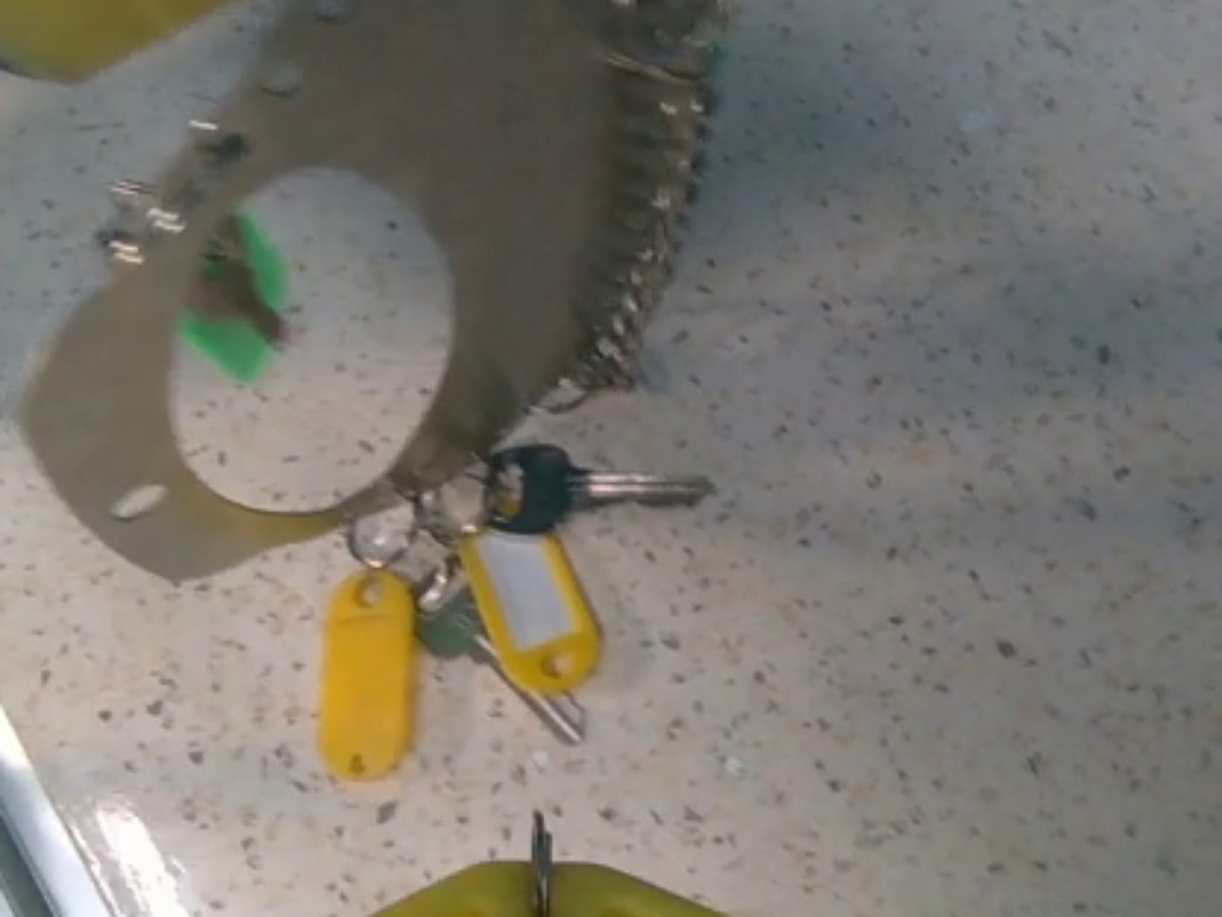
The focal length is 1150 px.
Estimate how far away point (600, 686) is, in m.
0.254
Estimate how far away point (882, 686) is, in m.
0.243
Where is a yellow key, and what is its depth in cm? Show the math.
Position in the image: (365, 695)
Edge pixels: (362, 781), (373, 572)
Apparent span = √((373 − 362)² + (781 − 572)²) = 209 px
True span ≈ 4.8 cm
Depth = focal length × true span ÷ apparent span = 1150 × 4.8 ÷ 209 = 26.4 cm
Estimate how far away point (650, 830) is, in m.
0.240
